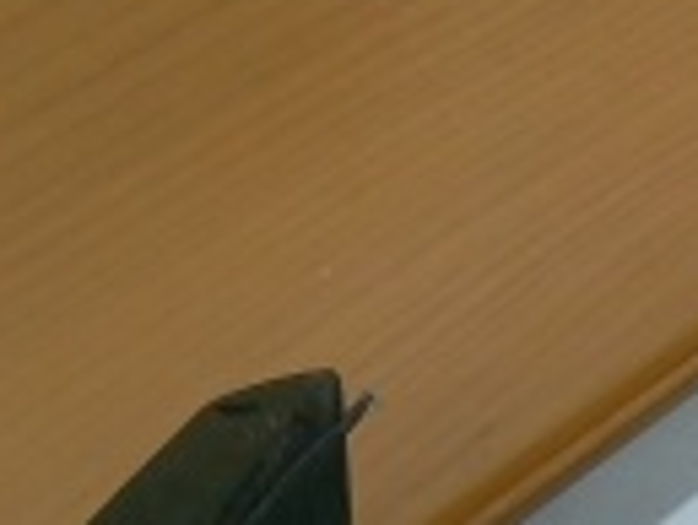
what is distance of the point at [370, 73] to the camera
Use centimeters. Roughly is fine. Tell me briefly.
In camera coordinates, the point at [370, 73] has a depth of 18 centimeters.

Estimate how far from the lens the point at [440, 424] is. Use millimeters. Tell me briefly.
The distance between the lens and the point at [440, 424] is 150 millimeters.

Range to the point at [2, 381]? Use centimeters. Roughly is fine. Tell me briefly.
The distance between the lens and the point at [2, 381] is 16 centimeters.

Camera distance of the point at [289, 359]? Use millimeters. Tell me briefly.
In this image, the depth of the point at [289, 359] is roughly 157 millimeters.

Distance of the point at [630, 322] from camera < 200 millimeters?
yes

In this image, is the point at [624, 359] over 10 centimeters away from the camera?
yes

